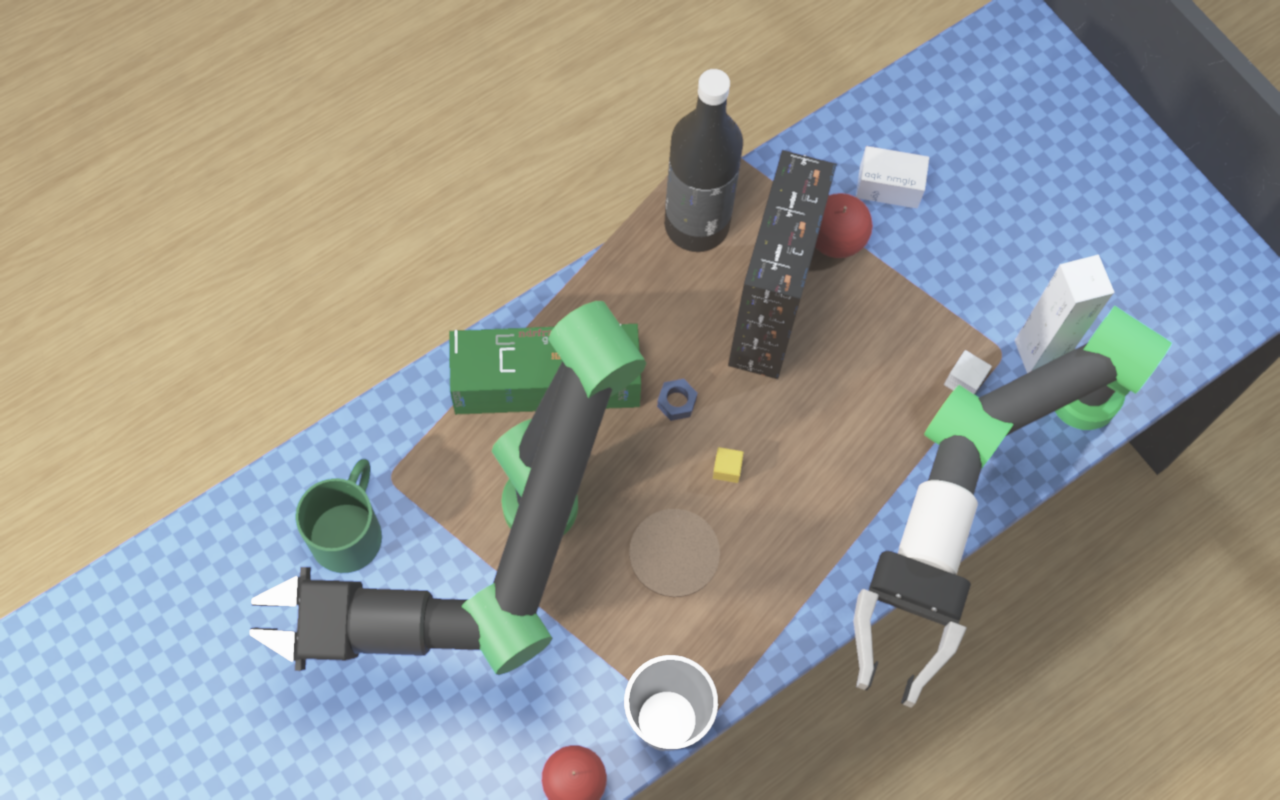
- Is the nut at x=681, y=389 farther from the camera than the surface at x=994, y=422, or is it the other way around?
= nut at x=681, y=389
- Is the surface at x=322, y=498 less than 110 centimeters away from where the picture was taken? Reply YES or NO.
= NO
- Can you estimate how far the surface at x=994, y=422 is from the bottle at x=703, y=169? [cm] Leave out the unit.
= 40
